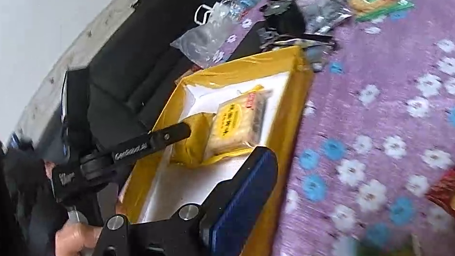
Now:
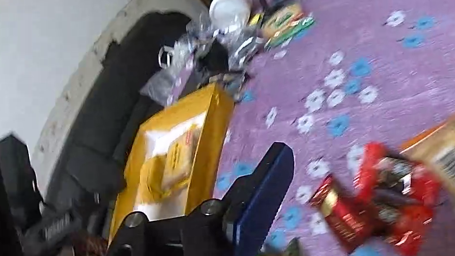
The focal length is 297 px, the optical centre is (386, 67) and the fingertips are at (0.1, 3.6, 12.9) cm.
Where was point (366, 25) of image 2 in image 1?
out of view
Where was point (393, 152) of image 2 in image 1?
out of view
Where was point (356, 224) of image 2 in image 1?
out of view
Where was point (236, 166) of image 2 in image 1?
[326, 143]
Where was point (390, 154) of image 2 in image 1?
out of view
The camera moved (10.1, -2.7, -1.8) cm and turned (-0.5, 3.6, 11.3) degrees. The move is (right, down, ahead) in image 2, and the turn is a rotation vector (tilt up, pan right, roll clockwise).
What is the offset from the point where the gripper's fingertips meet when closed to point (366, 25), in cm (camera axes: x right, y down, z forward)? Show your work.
Match in image 1: out of view, so can't triangulate
Depth ≈ 36.7 cm
Right of the camera = (x − centre x) × depth ÷ focal length = (366 − 386) × 36.7 ÷ 297 = -2.5 cm
Down from the camera = (y − centre y) × depth ÷ focal length = (25 − 67) × 36.7 ÷ 297 = -5.2 cm
From the fingertips = (right, down, depth) − fingertips = (-2.5, -5.2, 36.7) − (0.1, 3.6, 12.9) = (-2.6, -8.8, 23.8) cm
Between the fingers? no
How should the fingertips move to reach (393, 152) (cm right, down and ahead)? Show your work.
Match in image 1: out of view, so can't triangulate
Depth ≈ 21.5 cm
Right of the camera = (x − centre x) × depth ÷ focal length = (393 − 386) × 21.5 ÷ 297 = 0.5 cm
Down from the camera = (y − centre y) × depth ÷ focal length = (152 − 67) × 21.5 ÷ 297 = 6.2 cm
From the fingertips = (right, down, depth) − fingertips = (0.5, 6.2, 21.5) − (0.1, 3.6, 12.9) = (0.4, 2.6, 8.6) cm
Between the fingers? no
